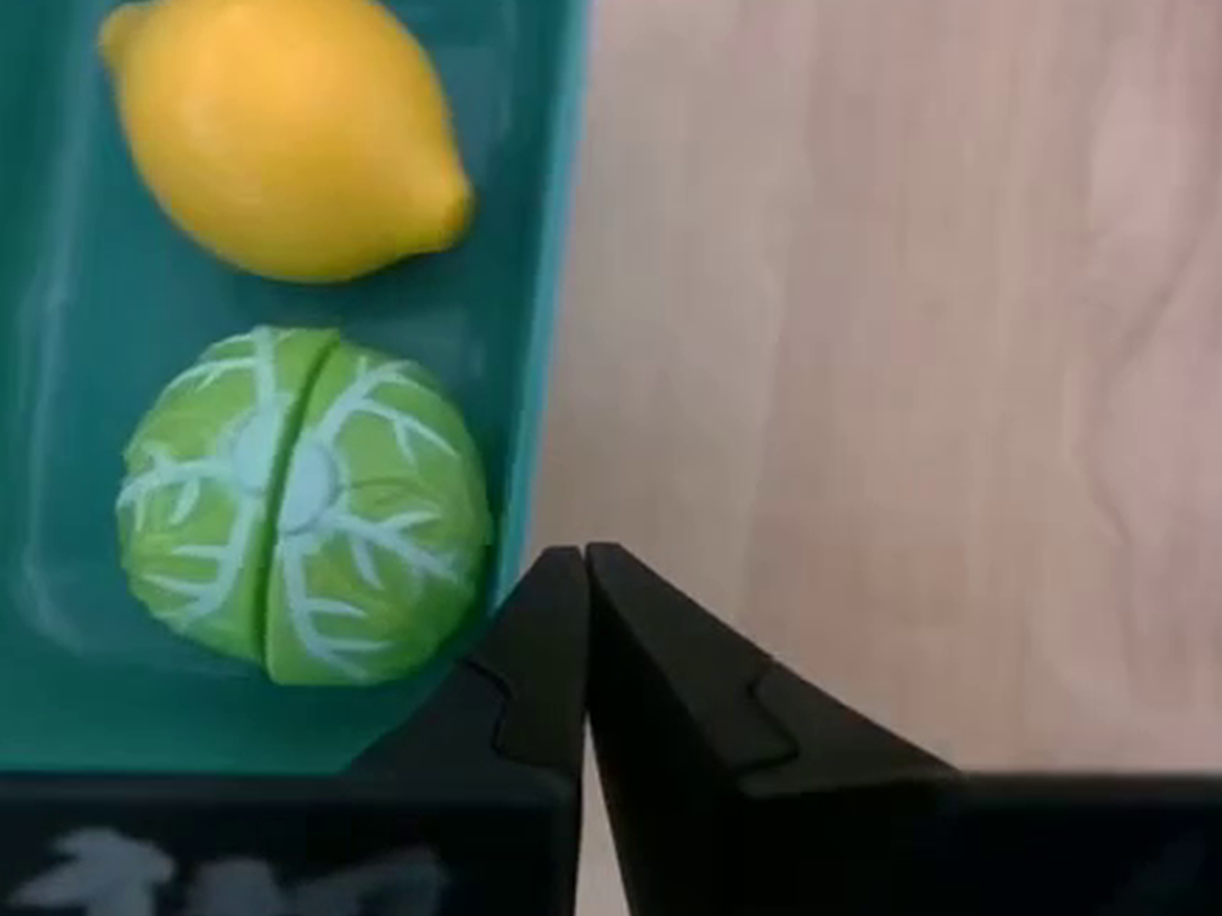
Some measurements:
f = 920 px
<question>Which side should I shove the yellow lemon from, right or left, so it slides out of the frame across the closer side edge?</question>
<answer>right</answer>
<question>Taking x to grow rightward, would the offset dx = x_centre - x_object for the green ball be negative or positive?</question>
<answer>positive</answer>
